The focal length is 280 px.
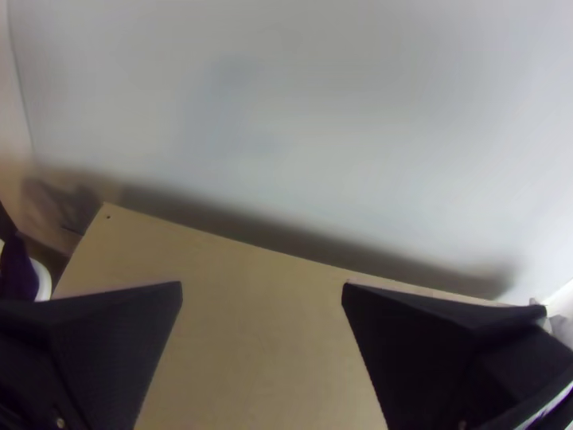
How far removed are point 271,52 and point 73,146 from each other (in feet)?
1.563

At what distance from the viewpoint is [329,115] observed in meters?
0.379

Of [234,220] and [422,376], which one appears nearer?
[422,376]

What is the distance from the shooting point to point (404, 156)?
16.24 inches

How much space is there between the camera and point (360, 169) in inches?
17.42

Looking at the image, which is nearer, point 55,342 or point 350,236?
point 55,342

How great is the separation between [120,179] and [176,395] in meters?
0.457

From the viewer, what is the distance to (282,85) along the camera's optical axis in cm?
35.3

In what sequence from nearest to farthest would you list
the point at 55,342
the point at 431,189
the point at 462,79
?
1. the point at 55,342
2. the point at 462,79
3. the point at 431,189

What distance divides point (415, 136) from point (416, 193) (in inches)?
4.71

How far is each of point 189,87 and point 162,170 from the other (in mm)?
189

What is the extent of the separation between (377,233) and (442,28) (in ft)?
1.346

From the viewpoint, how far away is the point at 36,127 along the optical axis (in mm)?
424

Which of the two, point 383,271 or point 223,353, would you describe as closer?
point 223,353

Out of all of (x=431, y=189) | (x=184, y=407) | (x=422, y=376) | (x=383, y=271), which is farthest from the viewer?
(x=383, y=271)

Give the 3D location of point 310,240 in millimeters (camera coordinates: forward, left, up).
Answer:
(590, -53, -54)

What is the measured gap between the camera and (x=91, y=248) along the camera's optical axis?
340 millimetres

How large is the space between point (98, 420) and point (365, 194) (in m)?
0.486

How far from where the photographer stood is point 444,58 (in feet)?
0.930

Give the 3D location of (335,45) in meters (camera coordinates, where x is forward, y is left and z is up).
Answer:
(0.301, -0.067, 0.216)

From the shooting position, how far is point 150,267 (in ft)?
1.168

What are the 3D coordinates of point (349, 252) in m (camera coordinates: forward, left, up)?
(0.608, -0.144, -0.085)

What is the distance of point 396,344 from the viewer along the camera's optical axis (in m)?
0.071
